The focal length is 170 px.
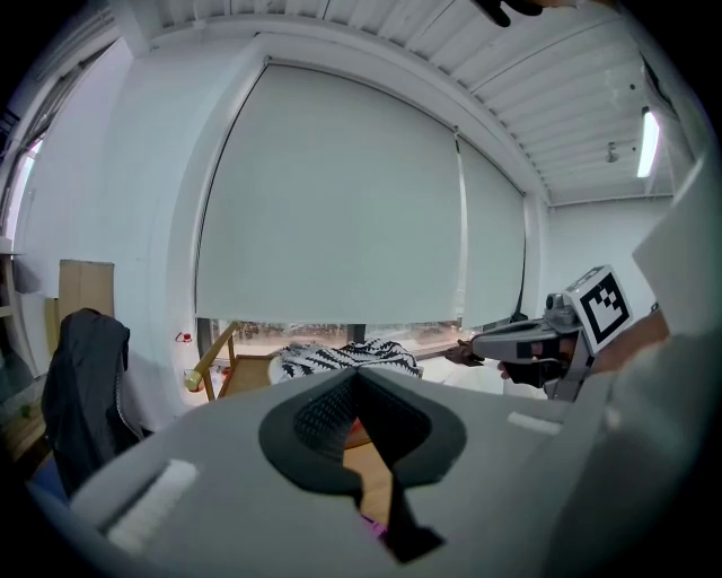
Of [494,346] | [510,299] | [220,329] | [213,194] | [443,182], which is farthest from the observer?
[510,299]

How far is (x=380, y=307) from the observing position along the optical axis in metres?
0.990

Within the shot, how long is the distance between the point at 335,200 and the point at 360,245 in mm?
280

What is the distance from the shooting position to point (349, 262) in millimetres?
901

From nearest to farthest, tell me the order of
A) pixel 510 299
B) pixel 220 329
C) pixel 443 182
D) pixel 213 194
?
pixel 213 194, pixel 220 329, pixel 443 182, pixel 510 299

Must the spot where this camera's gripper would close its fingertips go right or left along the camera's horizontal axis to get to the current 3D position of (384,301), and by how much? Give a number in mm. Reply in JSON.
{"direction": "right", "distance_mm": 160}

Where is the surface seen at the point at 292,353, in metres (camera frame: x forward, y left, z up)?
(0.534, 0.214, -0.230)

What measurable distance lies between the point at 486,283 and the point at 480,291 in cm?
15.9

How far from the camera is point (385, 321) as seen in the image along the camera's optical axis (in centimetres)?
100.9

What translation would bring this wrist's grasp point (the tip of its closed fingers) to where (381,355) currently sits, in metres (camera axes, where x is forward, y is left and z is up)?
(0.475, -0.086, -0.196)

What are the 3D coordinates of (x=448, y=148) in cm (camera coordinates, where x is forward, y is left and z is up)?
(113.9, -81.7, 121.9)

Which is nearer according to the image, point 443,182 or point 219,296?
point 219,296

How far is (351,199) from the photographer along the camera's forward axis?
878 mm

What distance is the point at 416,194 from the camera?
3.392 feet

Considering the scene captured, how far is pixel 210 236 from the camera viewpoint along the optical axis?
645mm

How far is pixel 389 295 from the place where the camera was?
1.006m

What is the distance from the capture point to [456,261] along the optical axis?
121.0 centimetres

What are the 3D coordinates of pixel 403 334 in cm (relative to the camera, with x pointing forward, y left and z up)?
(133.1, -38.8, -39.7)

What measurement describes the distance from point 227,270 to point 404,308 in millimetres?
1013

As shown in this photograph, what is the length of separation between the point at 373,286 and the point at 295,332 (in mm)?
589

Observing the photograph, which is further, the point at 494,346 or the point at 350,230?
the point at 350,230

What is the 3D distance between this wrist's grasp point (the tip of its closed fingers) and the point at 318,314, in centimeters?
78.6

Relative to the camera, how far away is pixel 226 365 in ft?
2.615

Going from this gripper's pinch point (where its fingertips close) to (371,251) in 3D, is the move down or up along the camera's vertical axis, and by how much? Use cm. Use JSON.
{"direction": "up", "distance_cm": 25.3}

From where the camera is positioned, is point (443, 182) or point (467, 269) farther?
point (467, 269)

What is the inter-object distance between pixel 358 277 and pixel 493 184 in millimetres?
1967

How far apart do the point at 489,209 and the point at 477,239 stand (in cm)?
46.4
